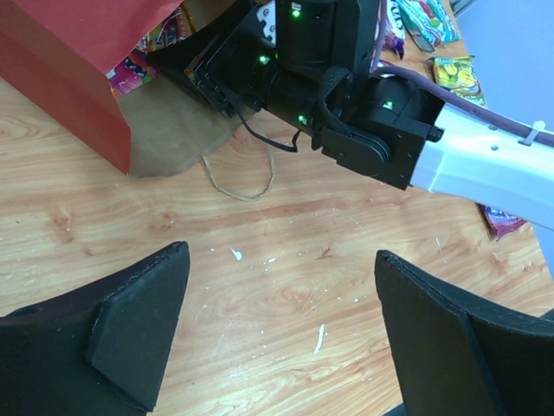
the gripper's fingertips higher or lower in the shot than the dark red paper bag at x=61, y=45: lower
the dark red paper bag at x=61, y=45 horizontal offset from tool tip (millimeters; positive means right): -119
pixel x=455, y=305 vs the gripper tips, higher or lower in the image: lower
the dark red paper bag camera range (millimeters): 178
